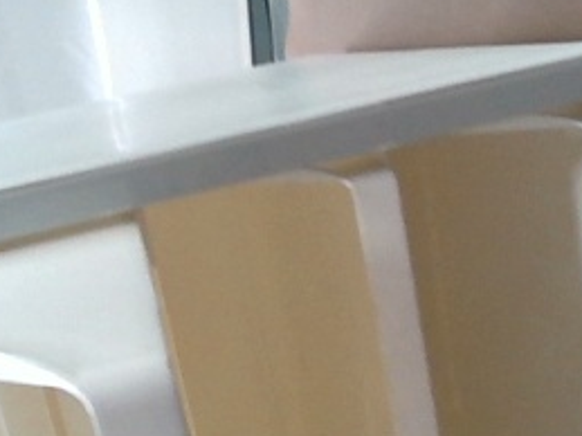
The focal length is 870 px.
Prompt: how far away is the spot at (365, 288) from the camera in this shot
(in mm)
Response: 236mm

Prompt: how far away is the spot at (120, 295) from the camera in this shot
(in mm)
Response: 167mm

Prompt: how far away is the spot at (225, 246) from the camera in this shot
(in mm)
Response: 262mm

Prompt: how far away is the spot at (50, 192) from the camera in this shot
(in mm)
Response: 198mm

